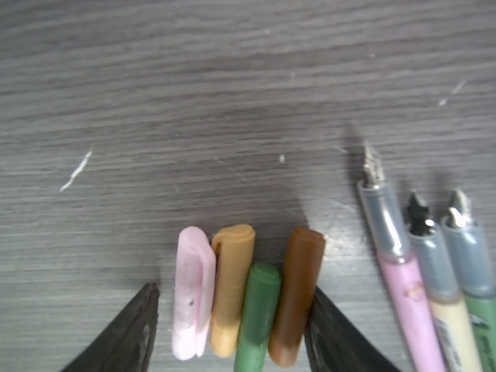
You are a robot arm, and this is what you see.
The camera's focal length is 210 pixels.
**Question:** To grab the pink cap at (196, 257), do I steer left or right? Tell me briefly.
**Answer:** Looks like left.

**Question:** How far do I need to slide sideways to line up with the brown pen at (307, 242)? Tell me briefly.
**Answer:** From here, 1.2in right.

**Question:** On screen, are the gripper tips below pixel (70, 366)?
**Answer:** No.

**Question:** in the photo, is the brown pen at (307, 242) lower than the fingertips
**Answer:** No.

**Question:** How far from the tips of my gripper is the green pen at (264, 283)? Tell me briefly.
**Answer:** About 1.0in from the green pen at (264, 283).

